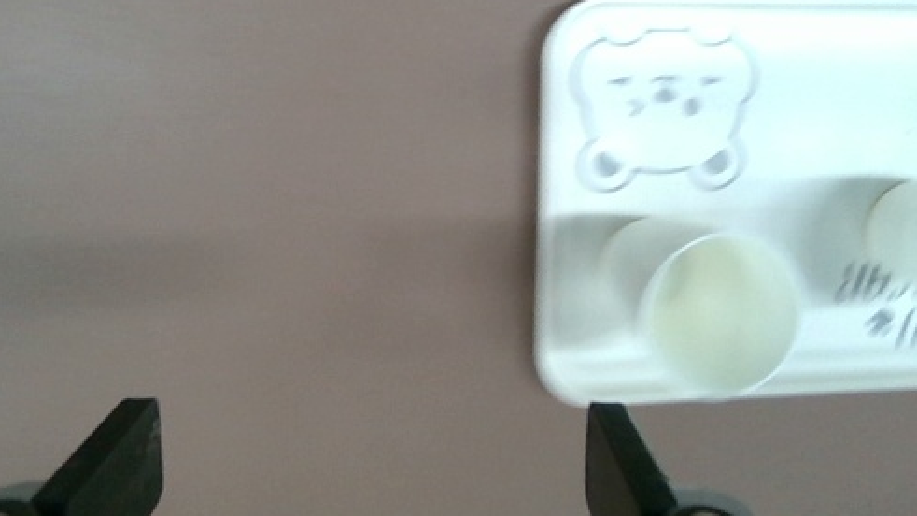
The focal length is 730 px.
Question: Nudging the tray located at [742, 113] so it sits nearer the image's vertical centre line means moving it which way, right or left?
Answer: left

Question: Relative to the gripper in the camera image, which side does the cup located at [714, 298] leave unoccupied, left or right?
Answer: left

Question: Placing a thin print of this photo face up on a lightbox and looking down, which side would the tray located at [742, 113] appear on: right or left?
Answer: right

